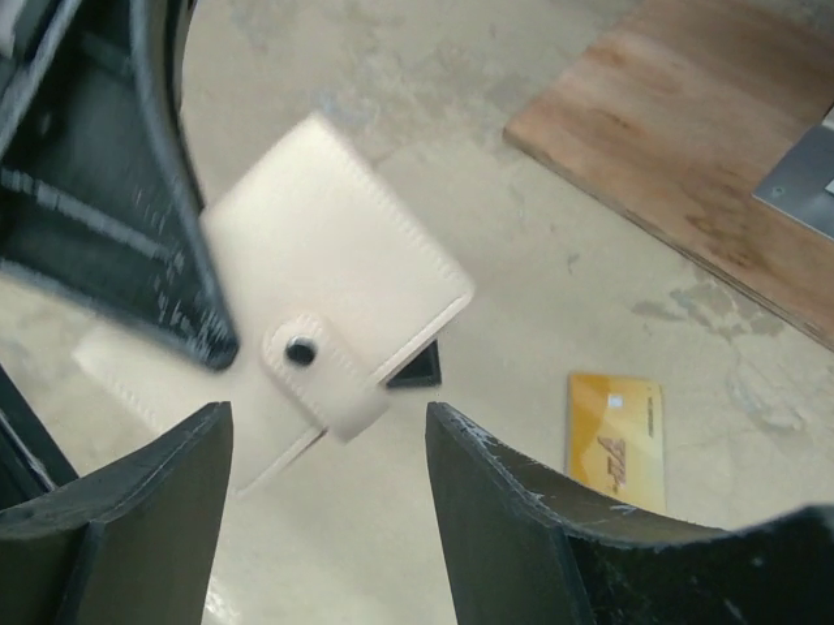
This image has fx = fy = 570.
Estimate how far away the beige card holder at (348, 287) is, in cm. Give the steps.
Actual size ≈ 7.7 cm
Opposite edges: (210, 250), (383, 412)
Apparent size = √((383 - 210)² + (412 - 250)²) = 237 px
Distance from the camera = focal length × actual size / apparent size = 570 × 7.7 / 237 = 18.5 cm
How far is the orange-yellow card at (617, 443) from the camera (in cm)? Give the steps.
Actual size ≈ 5.6 cm
Opposite edges: (568, 443), (662, 443)
Apparent size = 662 - 568 = 94 px
Distance from the camera = focal length × actual size / apparent size = 570 × 5.6 / 94 = 34.0 cm
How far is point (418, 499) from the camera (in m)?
0.372
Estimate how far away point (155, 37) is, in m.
0.145
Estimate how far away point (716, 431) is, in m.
0.355
